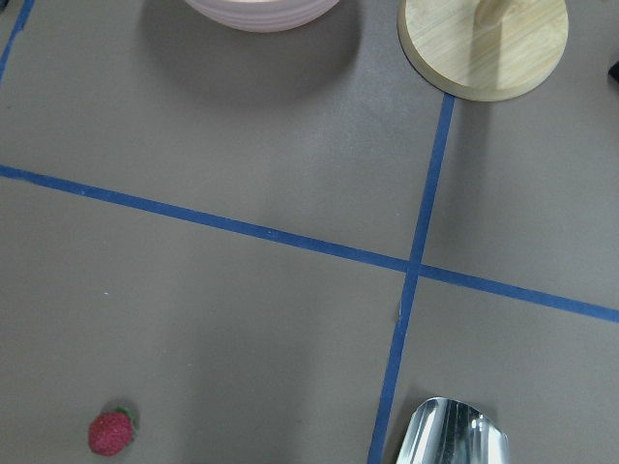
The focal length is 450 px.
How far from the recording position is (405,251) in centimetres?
37.2

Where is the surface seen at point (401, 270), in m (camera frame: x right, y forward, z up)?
(0.075, 0.369, -0.033)

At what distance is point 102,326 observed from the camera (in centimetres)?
36.3

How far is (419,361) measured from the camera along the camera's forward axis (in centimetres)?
35.6

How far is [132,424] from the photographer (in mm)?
349

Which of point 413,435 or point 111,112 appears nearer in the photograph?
point 413,435

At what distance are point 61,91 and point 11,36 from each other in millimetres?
77

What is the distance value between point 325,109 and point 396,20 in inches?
4.27

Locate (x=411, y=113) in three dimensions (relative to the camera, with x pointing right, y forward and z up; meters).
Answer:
(0.089, 0.393, 0.103)

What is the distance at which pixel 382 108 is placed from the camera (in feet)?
1.293

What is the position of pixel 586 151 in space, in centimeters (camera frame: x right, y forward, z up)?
(23.8, 38.6, 6.9)

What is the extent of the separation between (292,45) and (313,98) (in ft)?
0.178

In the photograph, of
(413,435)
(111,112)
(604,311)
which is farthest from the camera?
(111,112)

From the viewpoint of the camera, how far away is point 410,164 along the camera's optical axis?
385 millimetres

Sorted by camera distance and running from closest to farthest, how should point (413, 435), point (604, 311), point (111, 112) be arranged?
point (413, 435)
point (604, 311)
point (111, 112)

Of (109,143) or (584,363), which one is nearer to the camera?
(584,363)

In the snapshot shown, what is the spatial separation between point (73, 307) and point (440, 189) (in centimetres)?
32.0

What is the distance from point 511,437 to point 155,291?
1.001 ft

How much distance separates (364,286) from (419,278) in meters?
0.046

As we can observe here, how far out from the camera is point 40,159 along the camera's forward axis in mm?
388

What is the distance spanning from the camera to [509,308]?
14.29 inches

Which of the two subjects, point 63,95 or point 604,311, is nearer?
point 604,311

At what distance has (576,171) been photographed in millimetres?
383
